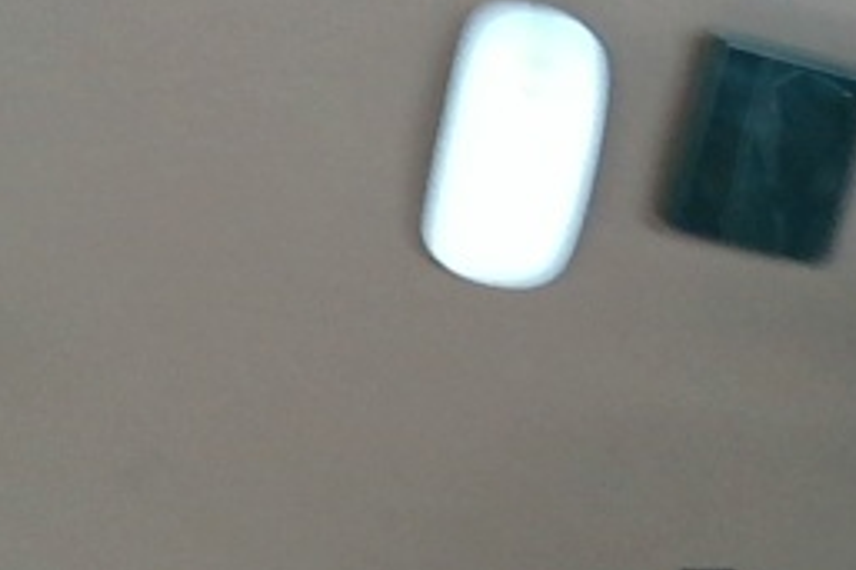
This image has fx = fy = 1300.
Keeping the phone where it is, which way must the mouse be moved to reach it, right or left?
Right

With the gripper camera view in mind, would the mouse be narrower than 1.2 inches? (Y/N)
N

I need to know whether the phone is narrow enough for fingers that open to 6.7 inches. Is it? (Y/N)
Y

